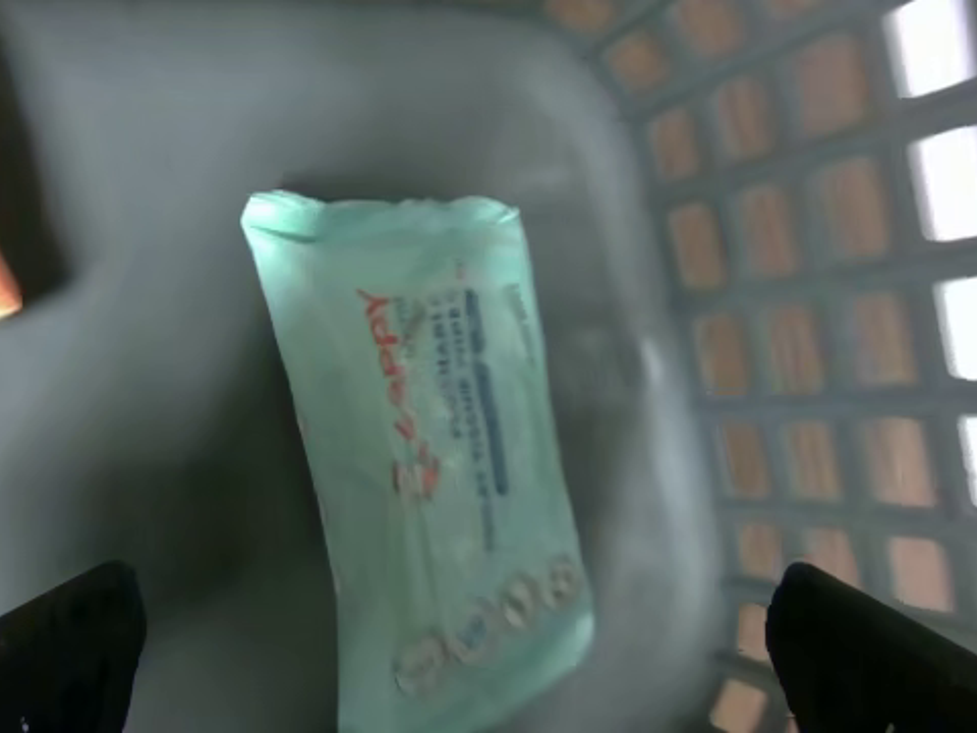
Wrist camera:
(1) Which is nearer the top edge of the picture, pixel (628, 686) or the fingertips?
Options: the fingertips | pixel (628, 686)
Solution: the fingertips
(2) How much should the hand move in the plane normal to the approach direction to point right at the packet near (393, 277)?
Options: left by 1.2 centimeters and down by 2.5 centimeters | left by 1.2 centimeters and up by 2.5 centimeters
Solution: left by 1.2 centimeters and up by 2.5 centimeters
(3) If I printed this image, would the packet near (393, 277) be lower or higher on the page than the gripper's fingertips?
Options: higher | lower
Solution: higher
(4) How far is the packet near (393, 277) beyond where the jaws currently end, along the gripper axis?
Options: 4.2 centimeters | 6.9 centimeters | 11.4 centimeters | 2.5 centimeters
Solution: 6.9 centimeters
